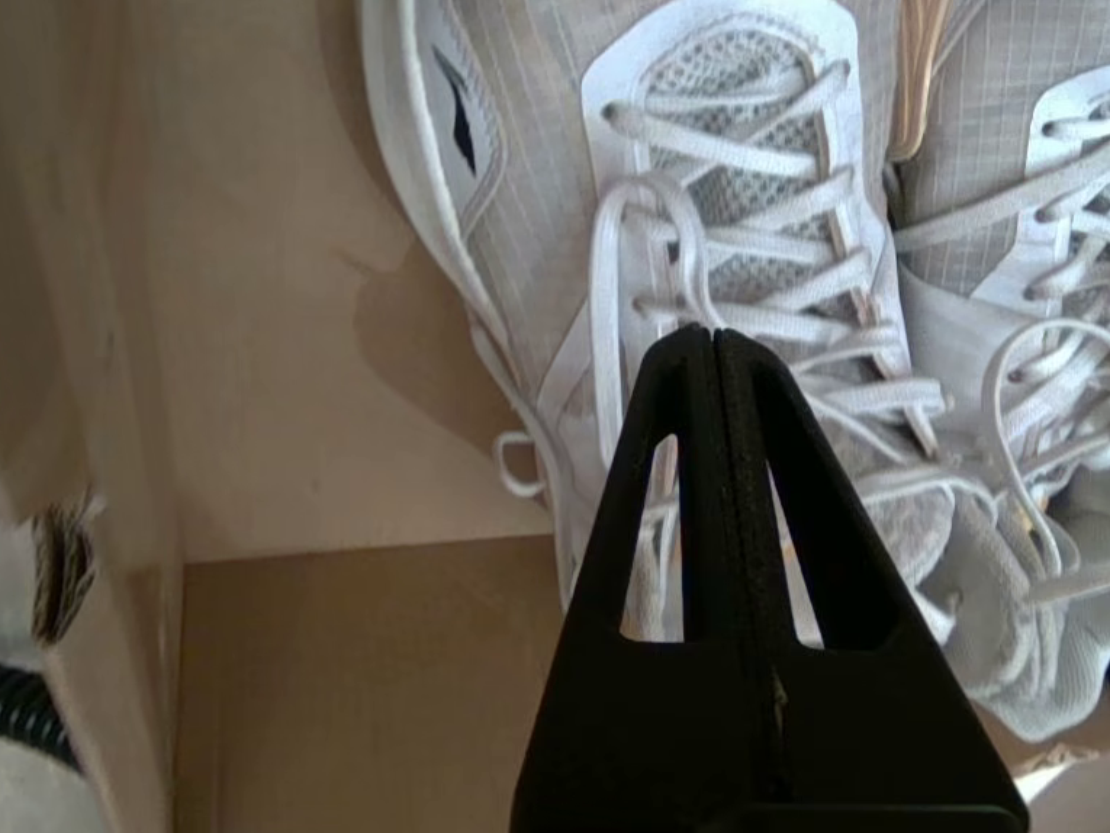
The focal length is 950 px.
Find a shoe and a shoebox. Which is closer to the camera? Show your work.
Shoe: at (631, 23), depth ≈ 14.0 cm
Shoebox: at (231, 408), depth ≈ 27.9 cm
Comparison: 14.0 < 27.9
Answer: shoe
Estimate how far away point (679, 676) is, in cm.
8.4
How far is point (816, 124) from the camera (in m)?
0.149
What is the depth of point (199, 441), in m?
0.281
